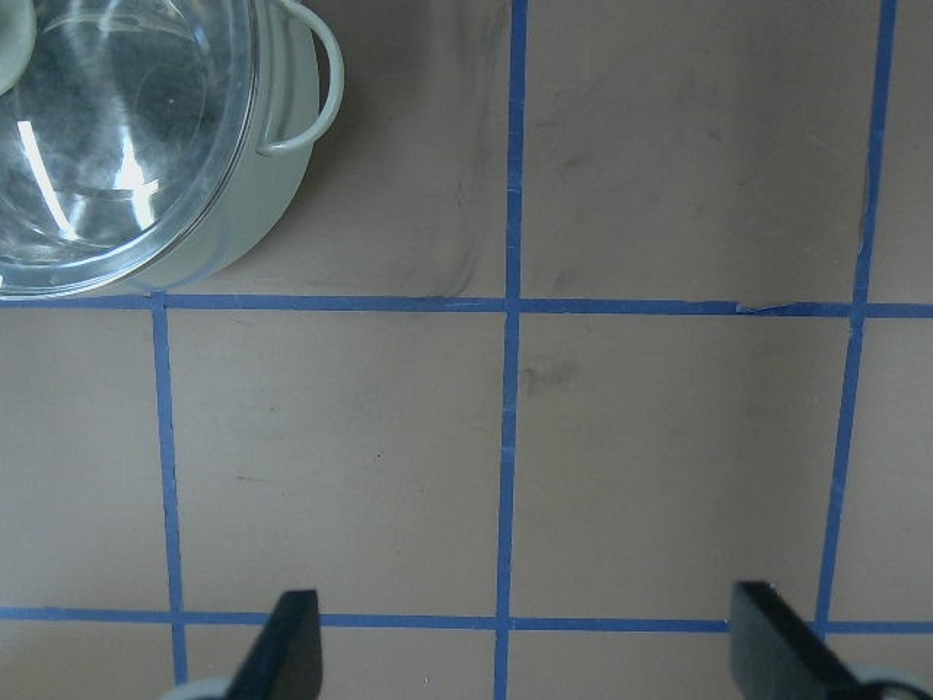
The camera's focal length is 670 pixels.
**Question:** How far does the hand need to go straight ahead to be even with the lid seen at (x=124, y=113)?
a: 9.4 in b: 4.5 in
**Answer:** a

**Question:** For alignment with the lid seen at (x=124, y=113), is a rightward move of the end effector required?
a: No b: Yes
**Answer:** a

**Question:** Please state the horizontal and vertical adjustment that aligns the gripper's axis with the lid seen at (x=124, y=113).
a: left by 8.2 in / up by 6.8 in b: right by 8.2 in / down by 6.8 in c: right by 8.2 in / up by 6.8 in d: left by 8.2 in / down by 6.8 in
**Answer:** a

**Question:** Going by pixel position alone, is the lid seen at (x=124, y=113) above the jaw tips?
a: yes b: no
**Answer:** a

